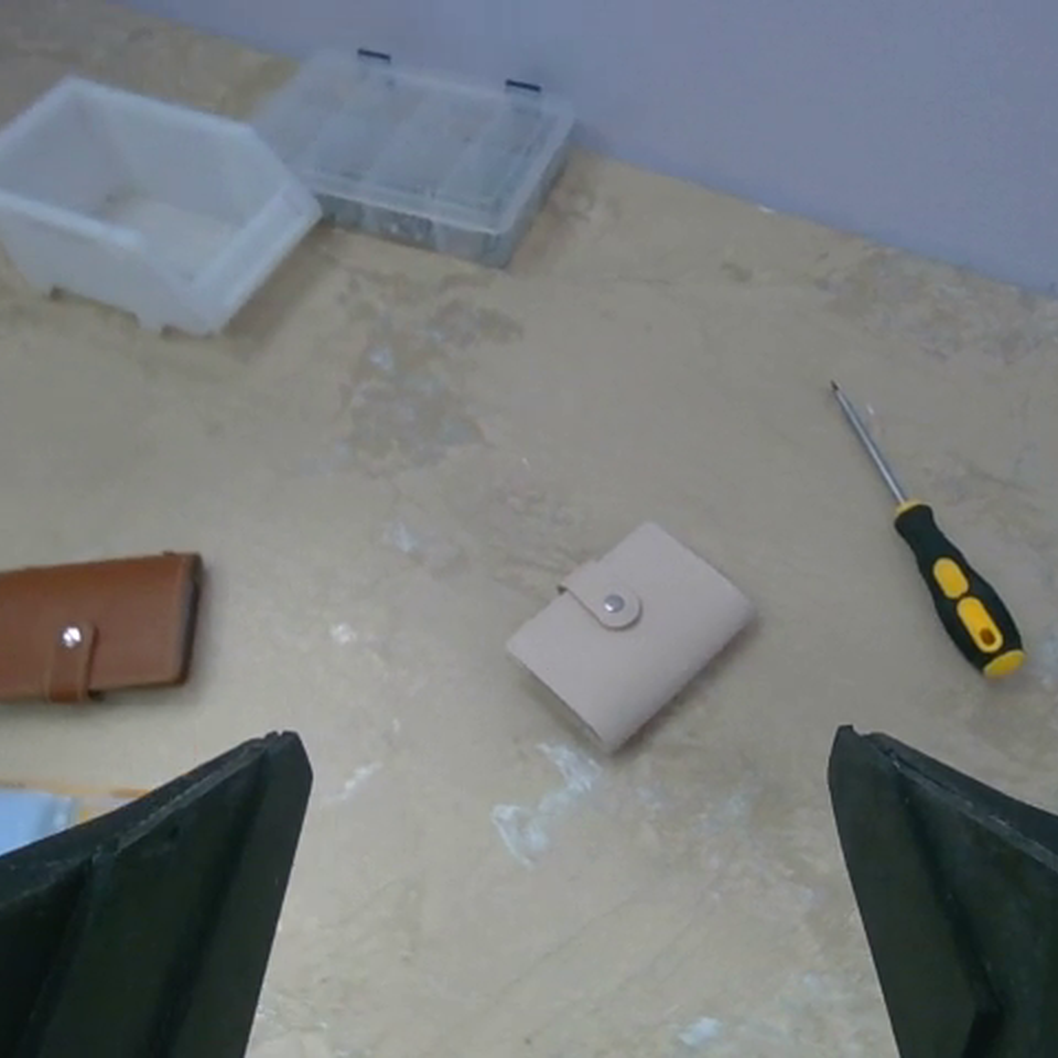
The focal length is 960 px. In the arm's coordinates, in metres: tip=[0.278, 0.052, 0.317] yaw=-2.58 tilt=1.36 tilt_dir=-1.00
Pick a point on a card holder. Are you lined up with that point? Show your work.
Card holder: pixel (644, 616)
Where the gripper would land if lowered vertically: below the image
Gap right in the image ≈ 0.032 m
Gap up in the image ≈ 0.189 m
Image right, in the arm's axes = (cos(yaw), sin(yaw)) = (cos(-2.58), sin(-2.58)) = (-0.846, -0.533)
Image up, in the arm's axes = (-sin(yaw), cos(yaw)) = (0.533, -0.846)
Move = gap right · image right + gap up · image up = 0.032 · (-0.846, -0.533) + 0.189 · (0.533, -0.846) = (0.074, -0.177) m
Goal = tip + move = (0.278, 0.052) + (0.074, -0.177) = (0.352, -0.125) m
Length of the move = √(0.074² + (-0.177)²) = 0.192 m
Lined up (within 0.02 m)? 0.192 ≥ 0.02, so no
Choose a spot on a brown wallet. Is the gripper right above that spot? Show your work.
Brown wallet: pixel (87, 622)
Where the gripper would land if lowered vertically: below the image
Gap right in the image ≈ -0.243 m
Gap up in the image ≈ 0.188 m
Image right, in the arm's axes = (cos(yaw), sin(yaw)) = (cos(-2.58), sin(-2.58)) = (-0.846, -0.533)
Image up, in the arm's axes = (-sin(yaw), cos(yaw)) = (0.533, -0.846)
Move = gap right · image right + gap up · image up = -0.243 · (-0.846, -0.533) + 0.188 · (0.533, -0.846) = (0.306, -0.030) m
Goal = tip + move = (0.278, 0.052) + (0.306, -0.030) = (0.584, 0.022) m
Length of the move = √(0.306² + (-0.030)²) = 0.307 m
Lined up (within 0.02 m)? 0.307 ≥ 0.02, so no
